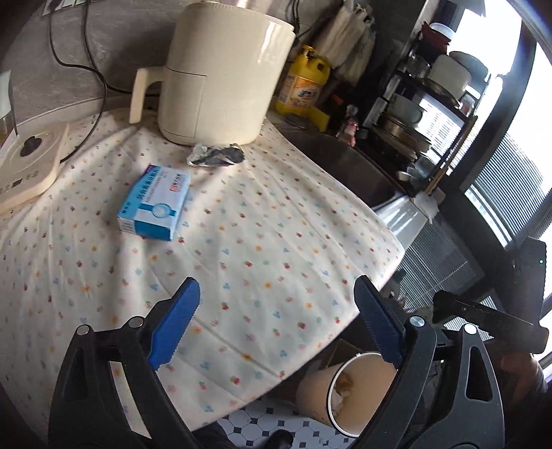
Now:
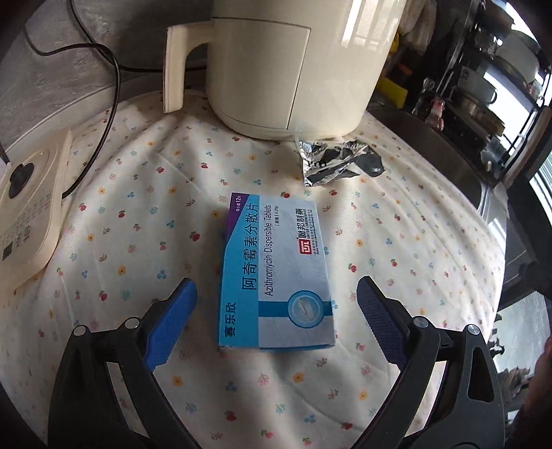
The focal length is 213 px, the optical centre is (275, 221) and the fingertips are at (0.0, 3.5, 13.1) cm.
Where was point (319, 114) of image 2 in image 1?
[216, 129]
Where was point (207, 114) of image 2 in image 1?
[154, 127]
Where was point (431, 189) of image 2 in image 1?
[306, 181]
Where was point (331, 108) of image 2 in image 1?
[225, 125]
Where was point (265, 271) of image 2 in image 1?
[149, 193]
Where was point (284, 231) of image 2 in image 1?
[166, 181]
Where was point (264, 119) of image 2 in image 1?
[180, 131]
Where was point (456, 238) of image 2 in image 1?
[323, 216]
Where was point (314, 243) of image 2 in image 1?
[179, 188]
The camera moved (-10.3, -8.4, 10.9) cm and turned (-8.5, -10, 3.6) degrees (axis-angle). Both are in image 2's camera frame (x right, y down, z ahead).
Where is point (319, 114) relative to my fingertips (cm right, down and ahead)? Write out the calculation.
Match in image 1: (216, 129)
Lens distortion: too large to triangulate
Estimated depth ≈ 20.3 cm
Right of the camera ≈ 4.7 cm
Down from the camera ≈ -11.4 cm
Offset = (right, down, depth) - fingertips = (4.7, -11.4, 20.3) - (0.0, 3.5, 13.1) = (4.7, -14.9, 7.2) cm
Would closing now pinch that exact spot? no
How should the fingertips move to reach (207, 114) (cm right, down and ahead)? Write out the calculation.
Match in image 1: (154, 127)
Lens distortion: too large to triangulate
Estimated depth ≈ 23.1 cm
Right of the camera ≈ -8.5 cm
Down from the camera ≈ -13.2 cm
Offset = (right, down, depth) - fingertips = (-8.5, -13.2, 23.1) - (0.0, 3.5, 13.1) = (-8.5, -16.7, 10.0) cm
Would closing now pinch that exact spot? no
